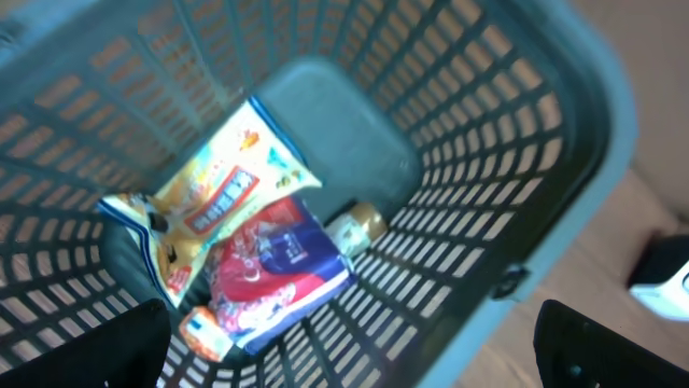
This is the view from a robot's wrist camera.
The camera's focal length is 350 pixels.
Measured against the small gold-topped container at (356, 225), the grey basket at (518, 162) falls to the right in the image.
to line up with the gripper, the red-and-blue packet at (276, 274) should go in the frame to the right.
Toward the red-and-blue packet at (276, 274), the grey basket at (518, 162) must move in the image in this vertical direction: down.
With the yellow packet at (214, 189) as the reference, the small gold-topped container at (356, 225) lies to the right in the picture.
